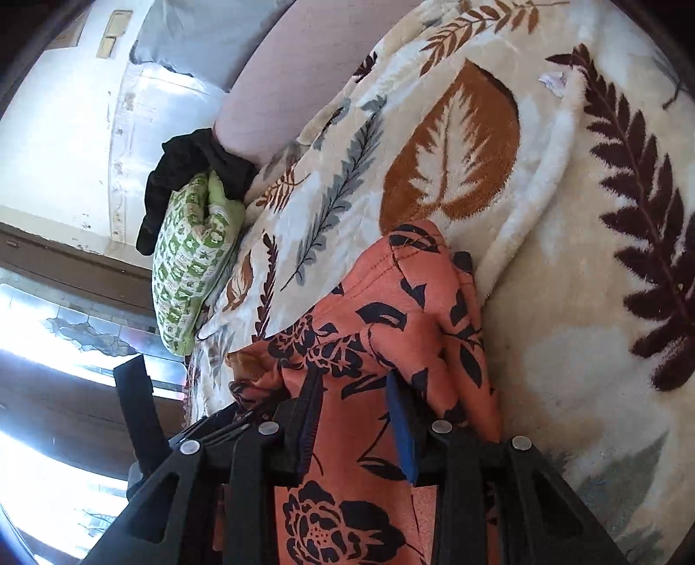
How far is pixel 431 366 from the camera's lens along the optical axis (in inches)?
3.77

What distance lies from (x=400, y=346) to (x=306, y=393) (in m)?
0.042

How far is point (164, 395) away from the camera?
0.911m

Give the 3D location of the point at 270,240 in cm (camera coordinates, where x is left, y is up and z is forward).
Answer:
(11.4, 9.2, 35.4)

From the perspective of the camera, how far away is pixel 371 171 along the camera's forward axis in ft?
0.710

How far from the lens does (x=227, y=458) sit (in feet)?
0.221

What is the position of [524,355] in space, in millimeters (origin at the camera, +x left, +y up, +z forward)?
(-72, -21, 94)

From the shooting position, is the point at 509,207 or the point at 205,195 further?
the point at 205,195

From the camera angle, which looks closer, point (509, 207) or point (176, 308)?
point (509, 207)

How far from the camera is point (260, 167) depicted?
431mm

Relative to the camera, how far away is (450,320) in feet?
0.338

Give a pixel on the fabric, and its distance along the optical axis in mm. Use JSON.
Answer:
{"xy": [369, 456], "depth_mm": 107}

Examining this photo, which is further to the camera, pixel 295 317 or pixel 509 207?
pixel 295 317

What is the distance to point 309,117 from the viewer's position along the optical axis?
1.151 ft

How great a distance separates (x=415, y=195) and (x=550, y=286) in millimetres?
113

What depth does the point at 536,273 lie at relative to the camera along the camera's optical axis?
0.322 ft

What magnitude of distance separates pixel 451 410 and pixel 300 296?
204 millimetres

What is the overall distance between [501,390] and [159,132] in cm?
98.9
